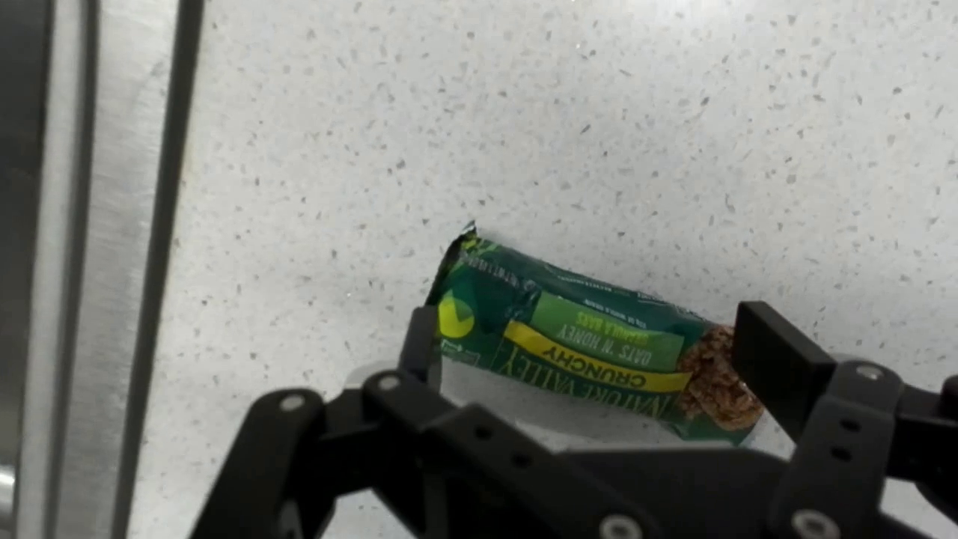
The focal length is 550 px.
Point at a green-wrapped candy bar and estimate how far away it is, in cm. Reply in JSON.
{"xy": [584, 337], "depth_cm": 18.0}
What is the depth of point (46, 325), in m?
0.213
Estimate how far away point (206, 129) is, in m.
0.188
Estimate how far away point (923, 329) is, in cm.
20.3
